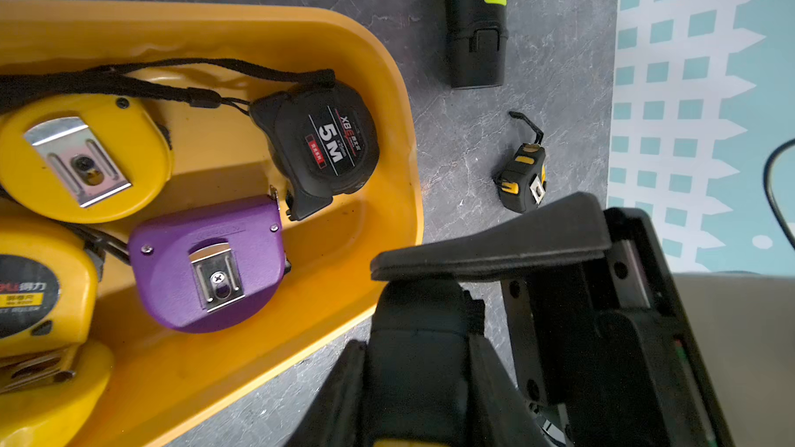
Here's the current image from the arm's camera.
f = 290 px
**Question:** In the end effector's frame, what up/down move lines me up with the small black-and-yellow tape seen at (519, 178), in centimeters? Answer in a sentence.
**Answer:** The up/down offset of the small black-and-yellow tape seen at (519, 178) from the tool axis, in the gripper frame, is 4.5 cm down.

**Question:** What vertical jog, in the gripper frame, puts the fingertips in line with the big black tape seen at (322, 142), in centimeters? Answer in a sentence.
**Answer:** The up/down offset of the big black tape seen at (322, 142) from the tool axis, in the gripper's own frame, is 3.4 cm up.

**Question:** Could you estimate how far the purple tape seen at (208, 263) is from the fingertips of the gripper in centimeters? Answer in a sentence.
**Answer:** The distance separating the purple tape seen at (208, 263) from the fingertips is 12.8 cm.

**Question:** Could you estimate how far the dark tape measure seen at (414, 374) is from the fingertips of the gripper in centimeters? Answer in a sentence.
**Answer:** The distance separating the dark tape measure seen at (414, 374) from the fingertips is 2.4 cm.

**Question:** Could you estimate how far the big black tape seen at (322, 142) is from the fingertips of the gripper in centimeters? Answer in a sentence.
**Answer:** The distance separating the big black tape seen at (322, 142) from the fingertips is 12.5 cm.

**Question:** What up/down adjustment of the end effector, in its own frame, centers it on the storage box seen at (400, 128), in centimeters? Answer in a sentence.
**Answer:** The up/down move of the end effector in its own frame that lines it up with the storage box seen at (400, 128) is 3.9 cm up.

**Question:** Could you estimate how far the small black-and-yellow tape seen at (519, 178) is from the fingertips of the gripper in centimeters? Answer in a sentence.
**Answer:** The distance separating the small black-and-yellow tape seen at (519, 178) from the fingertips is 26.6 cm.

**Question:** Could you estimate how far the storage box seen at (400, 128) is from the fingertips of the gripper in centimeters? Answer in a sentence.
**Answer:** The distance separating the storage box seen at (400, 128) from the fingertips is 12.7 cm.

